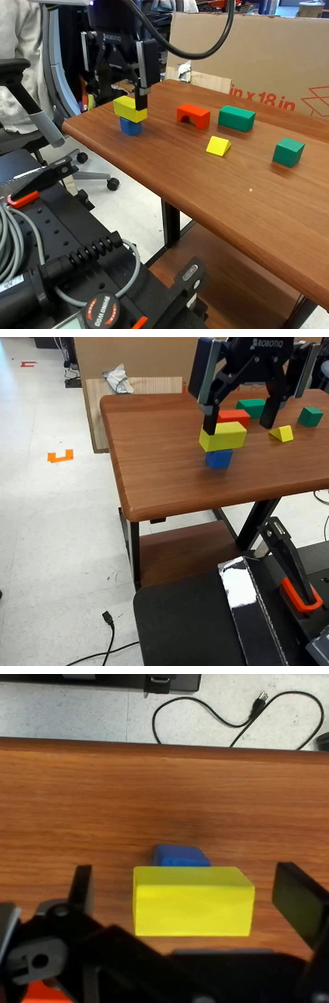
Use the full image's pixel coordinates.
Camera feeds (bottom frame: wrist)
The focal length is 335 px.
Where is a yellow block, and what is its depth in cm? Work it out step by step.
Location: (192, 909)
Edges: (132, 901), (254, 902)
Apparent span = √((254 − 132)² + (902 − 901)²) = 122 px
True span ≈ 5.6 cm
Distance = focal length × true span ÷ apparent span = 335 × 5.6 ÷ 122 = 15.4 cm
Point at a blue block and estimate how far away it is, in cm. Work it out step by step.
Location: (181, 856)
Edges: (153, 855), (205, 855)
Apparent span = 205 − 153 = 52 px
True span ≈ 3.2 cm
Distance = focal length × true span ÷ apparent span = 335 × 3.2 ÷ 52 = 20.6 cm
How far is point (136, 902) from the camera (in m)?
0.158
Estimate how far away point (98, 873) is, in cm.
23.1
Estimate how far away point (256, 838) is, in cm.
22.6
